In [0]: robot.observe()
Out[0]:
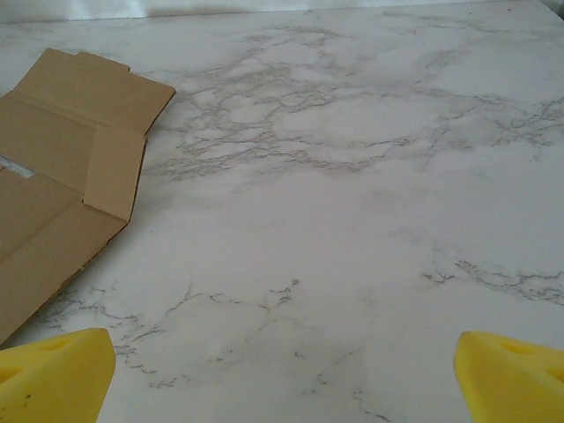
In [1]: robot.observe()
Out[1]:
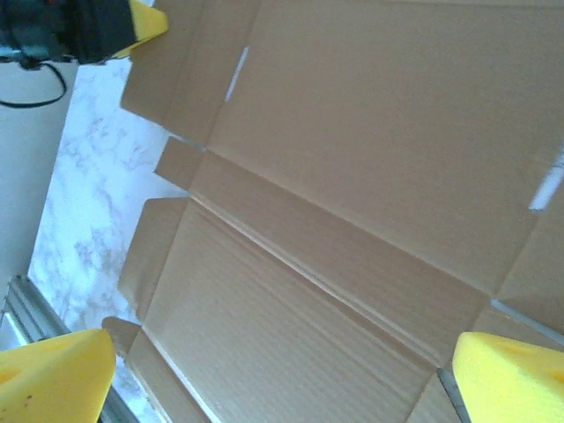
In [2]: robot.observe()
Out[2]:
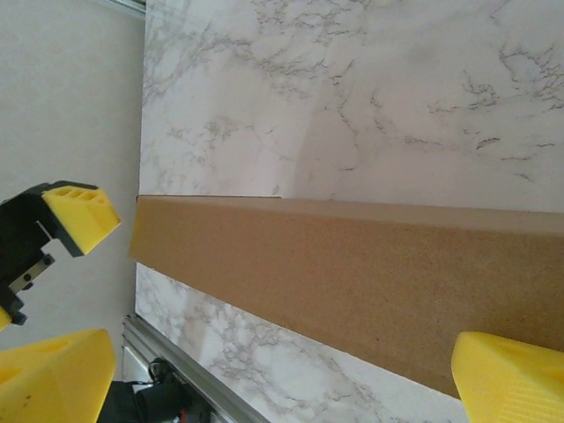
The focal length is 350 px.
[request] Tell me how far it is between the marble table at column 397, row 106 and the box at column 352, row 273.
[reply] ~8.3 inches.
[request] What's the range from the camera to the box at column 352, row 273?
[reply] ~4.8 inches.
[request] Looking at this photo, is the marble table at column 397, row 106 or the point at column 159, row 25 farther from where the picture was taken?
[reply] The point at column 159, row 25.
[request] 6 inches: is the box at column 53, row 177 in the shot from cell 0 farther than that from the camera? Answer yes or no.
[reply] Yes.
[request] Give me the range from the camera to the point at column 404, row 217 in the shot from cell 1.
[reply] ~8.8 inches.
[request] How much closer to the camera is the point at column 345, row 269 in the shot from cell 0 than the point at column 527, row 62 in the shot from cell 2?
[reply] 1.6 inches.
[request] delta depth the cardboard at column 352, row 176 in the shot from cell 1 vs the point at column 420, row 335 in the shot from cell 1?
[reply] ~1.6 inches.
